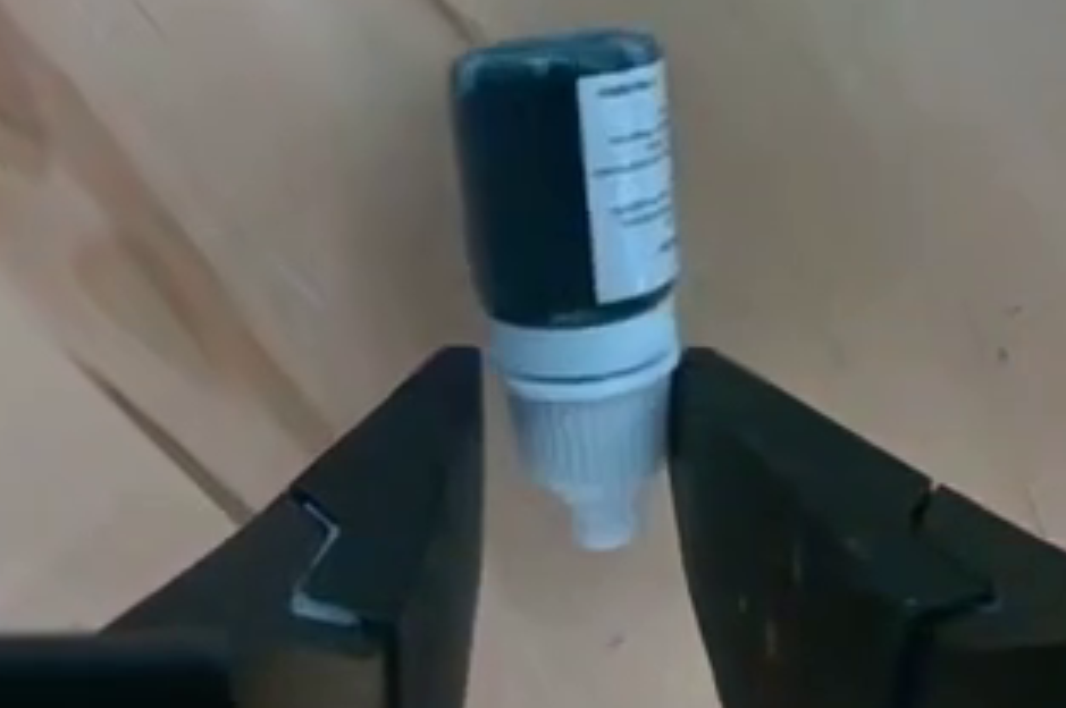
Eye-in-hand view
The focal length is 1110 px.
Find the true width of the small bottle near (560,117). [millimetres] Answer in JSON.

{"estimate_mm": 17}

In three-dimensional space, how far apart are the white cap near (584,376) and the small bottle near (560,117)? [millimetres] Answer in JSON.

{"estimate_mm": 24}

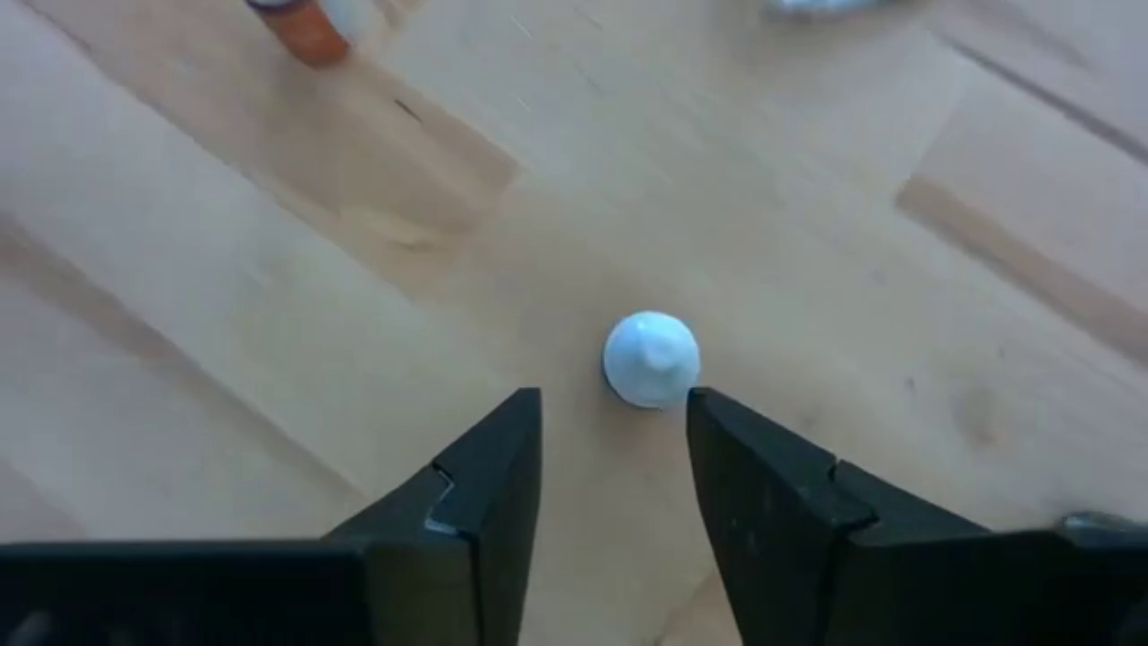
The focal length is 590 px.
Find the true width of the white cap near (652,356). [millimetres] Answer in JSON.

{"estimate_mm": 21}

In three-dimensional space, how far apart are the small bottle near (325,38) and the white cap near (652,356)? [millimetres] Answer in JSON.

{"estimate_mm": 111}

